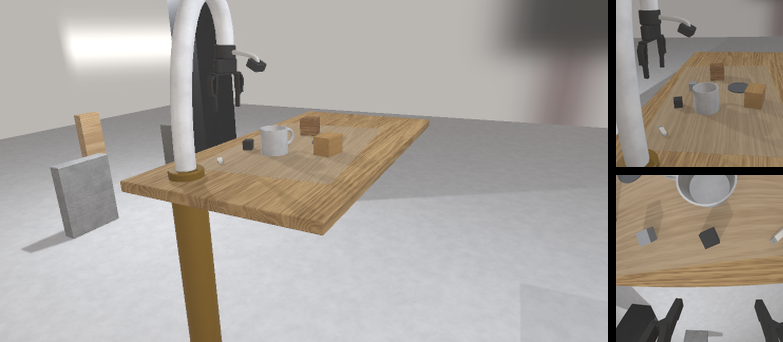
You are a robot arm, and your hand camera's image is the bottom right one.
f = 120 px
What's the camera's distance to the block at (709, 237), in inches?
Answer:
8.6 in
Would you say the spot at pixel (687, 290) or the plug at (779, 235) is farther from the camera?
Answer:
the spot at pixel (687, 290)
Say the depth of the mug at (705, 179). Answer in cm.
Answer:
20.1 cm
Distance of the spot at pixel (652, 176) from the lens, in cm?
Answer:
21.1 cm
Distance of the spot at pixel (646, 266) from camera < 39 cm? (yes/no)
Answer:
yes
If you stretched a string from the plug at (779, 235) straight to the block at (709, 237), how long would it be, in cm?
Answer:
14.4 cm
